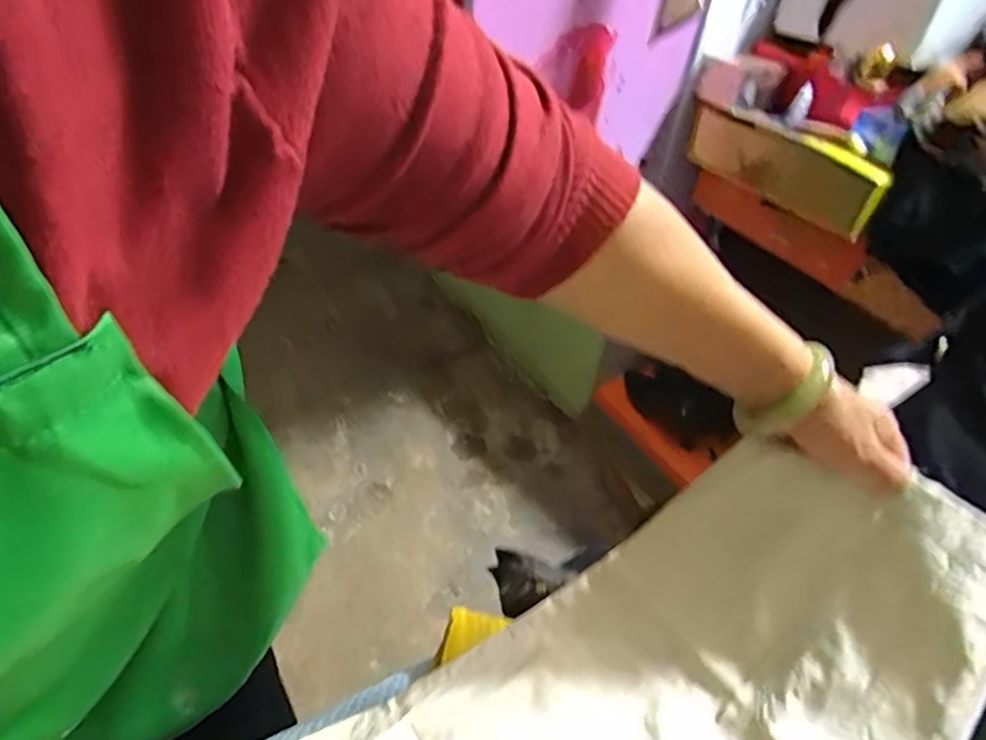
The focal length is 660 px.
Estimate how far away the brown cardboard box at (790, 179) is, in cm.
94.9
